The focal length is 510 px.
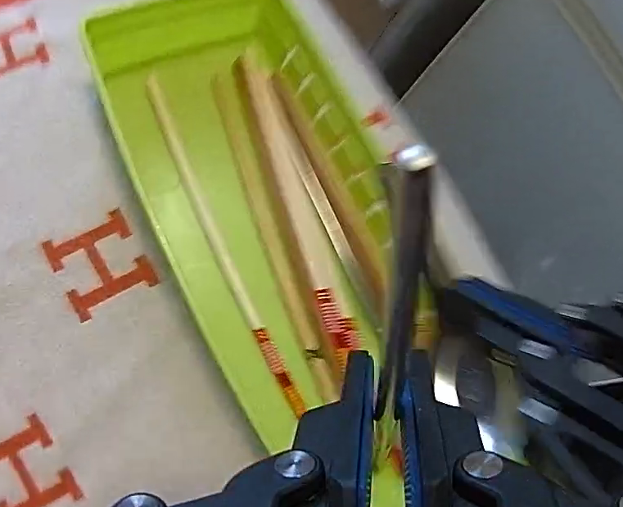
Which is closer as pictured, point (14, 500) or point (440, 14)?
point (14, 500)

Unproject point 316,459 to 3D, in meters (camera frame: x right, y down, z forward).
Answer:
(0.000, 0.035, 0.080)

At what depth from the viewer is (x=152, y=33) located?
0.828 feet

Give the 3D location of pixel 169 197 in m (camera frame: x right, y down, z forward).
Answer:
(-0.074, -0.028, 0.253)

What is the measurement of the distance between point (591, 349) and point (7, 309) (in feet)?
0.84

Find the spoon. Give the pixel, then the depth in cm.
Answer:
[461, 381], 18.6 cm

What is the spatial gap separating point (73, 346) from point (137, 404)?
0.134 feet

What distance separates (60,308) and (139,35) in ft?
0.49

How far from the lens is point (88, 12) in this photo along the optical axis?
0.886ft

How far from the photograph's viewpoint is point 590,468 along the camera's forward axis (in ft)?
0.41

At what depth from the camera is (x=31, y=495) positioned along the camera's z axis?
190mm

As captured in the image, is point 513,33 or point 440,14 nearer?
point 513,33

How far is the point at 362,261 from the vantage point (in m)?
0.27

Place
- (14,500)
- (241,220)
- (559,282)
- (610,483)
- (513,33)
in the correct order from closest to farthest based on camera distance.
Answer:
(610,483), (14,500), (241,220), (513,33), (559,282)

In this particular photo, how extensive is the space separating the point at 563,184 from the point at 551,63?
0.520 feet

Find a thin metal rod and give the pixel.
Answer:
(411,250)

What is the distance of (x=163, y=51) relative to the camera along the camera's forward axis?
269mm

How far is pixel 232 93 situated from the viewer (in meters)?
0.28

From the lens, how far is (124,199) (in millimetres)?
247
